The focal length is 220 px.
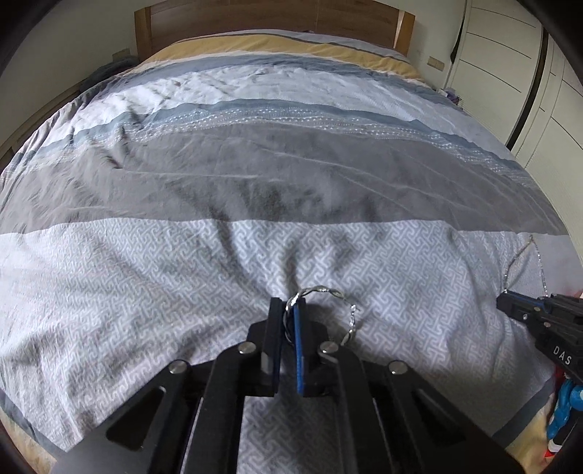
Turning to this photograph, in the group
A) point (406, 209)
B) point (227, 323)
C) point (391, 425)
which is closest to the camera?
point (391, 425)

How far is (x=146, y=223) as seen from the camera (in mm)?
131

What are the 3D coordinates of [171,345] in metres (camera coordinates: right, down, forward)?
(-0.058, 0.049, 0.091)

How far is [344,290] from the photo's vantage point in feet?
0.39

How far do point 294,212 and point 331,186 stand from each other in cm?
4.1

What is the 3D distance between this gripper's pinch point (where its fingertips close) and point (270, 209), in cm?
6.1

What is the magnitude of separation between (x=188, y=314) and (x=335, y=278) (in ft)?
0.27

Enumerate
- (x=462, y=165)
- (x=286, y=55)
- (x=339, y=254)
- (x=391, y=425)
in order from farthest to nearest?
1. (x=286, y=55)
2. (x=462, y=165)
3. (x=339, y=254)
4. (x=391, y=425)

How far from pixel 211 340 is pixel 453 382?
14.0 centimetres

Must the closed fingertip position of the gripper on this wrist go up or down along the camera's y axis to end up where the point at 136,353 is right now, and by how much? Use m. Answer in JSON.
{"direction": "down", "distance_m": 0.020}

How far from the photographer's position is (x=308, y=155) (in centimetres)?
18.9

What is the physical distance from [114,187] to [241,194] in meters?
0.13

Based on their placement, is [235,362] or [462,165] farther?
[462,165]

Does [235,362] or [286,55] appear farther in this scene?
[286,55]

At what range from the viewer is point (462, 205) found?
0.18m

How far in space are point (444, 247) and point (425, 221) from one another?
26 millimetres

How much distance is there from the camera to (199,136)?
203 millimetres

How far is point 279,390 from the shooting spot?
0.285 feet

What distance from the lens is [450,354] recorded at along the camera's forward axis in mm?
97

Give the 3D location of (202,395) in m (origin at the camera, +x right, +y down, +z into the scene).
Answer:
(-0.030, 0.052, 0.061)

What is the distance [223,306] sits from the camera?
4.22 inches

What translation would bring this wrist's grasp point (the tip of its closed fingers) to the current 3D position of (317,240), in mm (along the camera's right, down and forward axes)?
(18, -38, 4)

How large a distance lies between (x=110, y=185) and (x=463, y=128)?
2.372 ft

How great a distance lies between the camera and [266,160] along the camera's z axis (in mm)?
178

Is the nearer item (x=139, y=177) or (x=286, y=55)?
(x=139, y=177)

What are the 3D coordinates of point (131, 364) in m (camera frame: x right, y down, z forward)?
(-0.079, 0.060, 0.080)

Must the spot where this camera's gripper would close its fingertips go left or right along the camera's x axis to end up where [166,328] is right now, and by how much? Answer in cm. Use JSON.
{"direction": "left", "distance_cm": 6.2}
